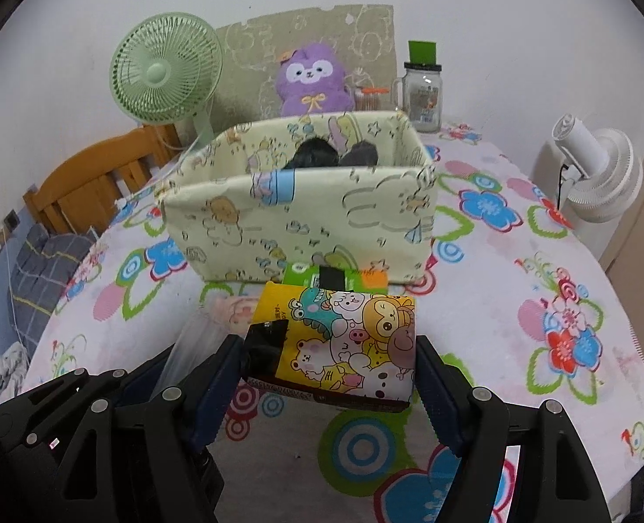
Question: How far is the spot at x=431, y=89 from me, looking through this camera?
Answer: About 39.1 centimetres.

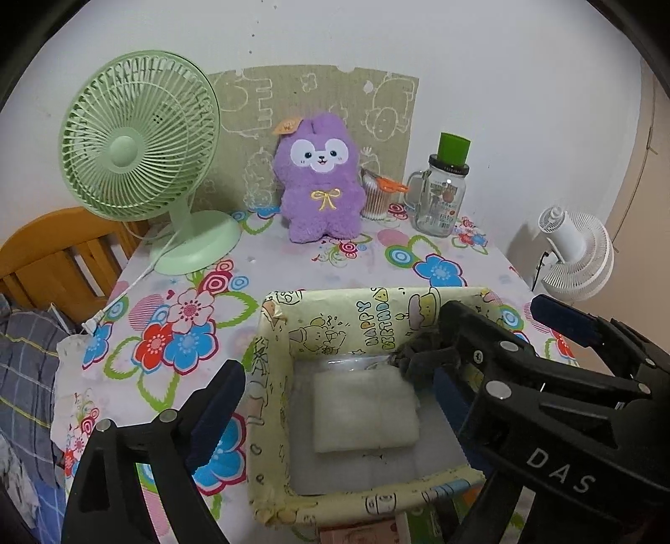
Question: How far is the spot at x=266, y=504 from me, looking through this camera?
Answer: About 9.1 centimetres.

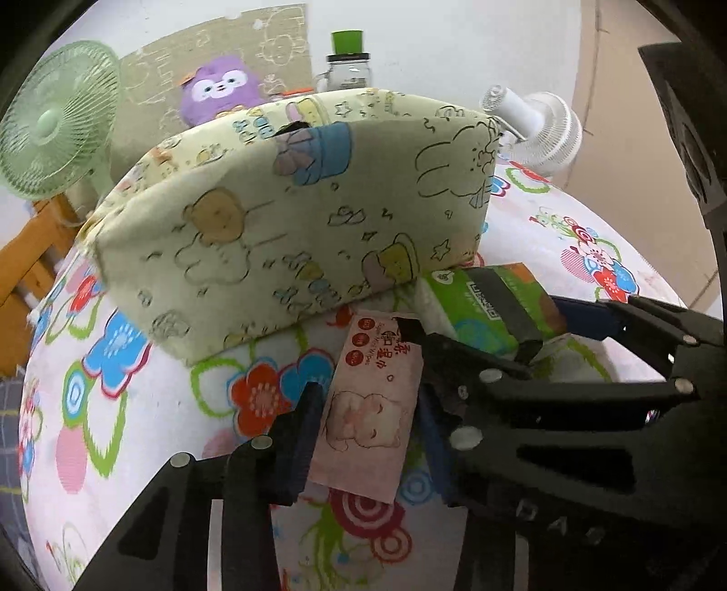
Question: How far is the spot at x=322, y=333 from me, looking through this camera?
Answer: About 15.1 centimetres.

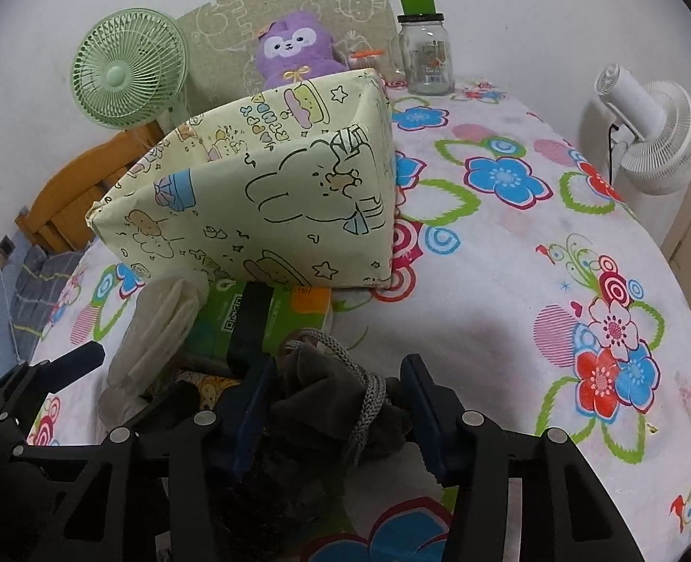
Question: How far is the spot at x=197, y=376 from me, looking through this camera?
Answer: About 13.7 centimetres.

